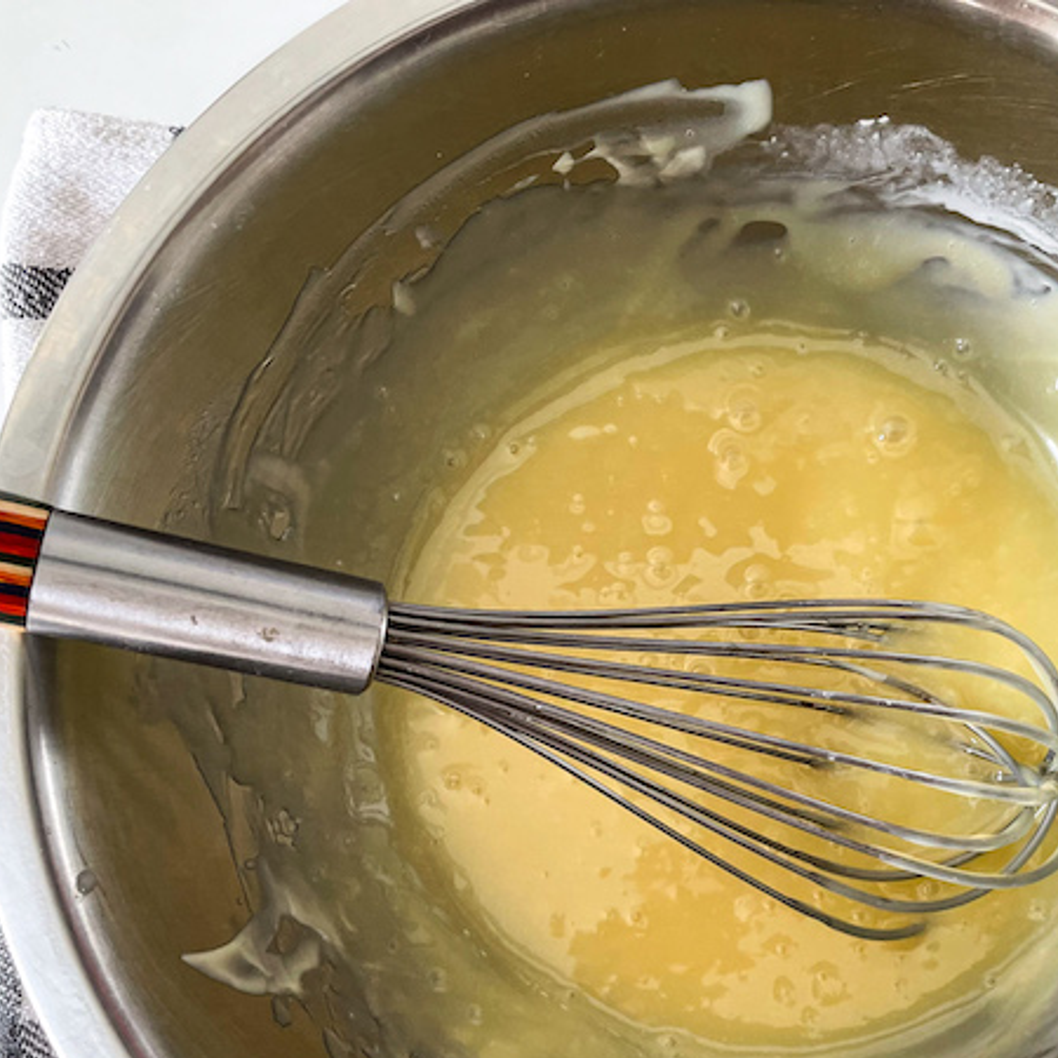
<question>Give me the depth of the metal ferrule on whisk.</question>
<answer>~11.3 inches</answer>
<question>which is deeper the point at (x=539, y=986) or the point at (x=106, y=835)</question>
<answer>the point at (x=539, y=986)</answer>
<question>Give the 3D distance separating the metal ferrule on whisk at (x=203, y=603) and the whisk loop at (x=784, y=741).</question>
<answer>~4.3 inches</answer>
<question>The whisk loop at (x=784, y=741) closer than 6 inches to the lens?</question>
<answer>no</answer>
<question>i need the depth for the point at (x=506, y=55)</question>
<answer>~12.7 inches</answer>
<question>Are the camera and the point at (x=344, y=911) separated by more than 20 inches?</question>
<answer>no</answer>
